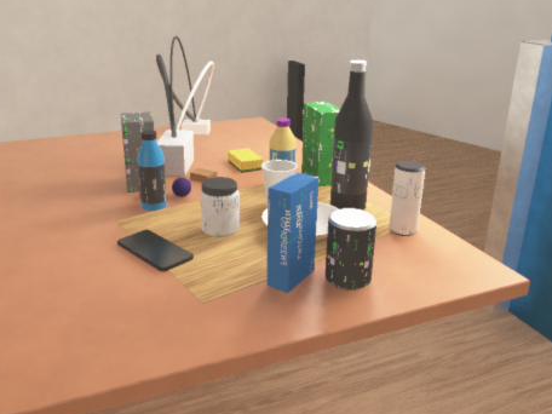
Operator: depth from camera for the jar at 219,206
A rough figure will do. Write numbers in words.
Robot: ninety-eight centimetres
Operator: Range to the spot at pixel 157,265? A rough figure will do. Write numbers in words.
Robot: eighty-nine centimetres
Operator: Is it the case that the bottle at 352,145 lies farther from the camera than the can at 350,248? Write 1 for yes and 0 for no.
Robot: 1
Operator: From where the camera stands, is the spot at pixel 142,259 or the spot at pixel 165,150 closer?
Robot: the spot at pixel 142,259
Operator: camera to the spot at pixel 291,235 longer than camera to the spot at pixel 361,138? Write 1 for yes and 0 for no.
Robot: 0
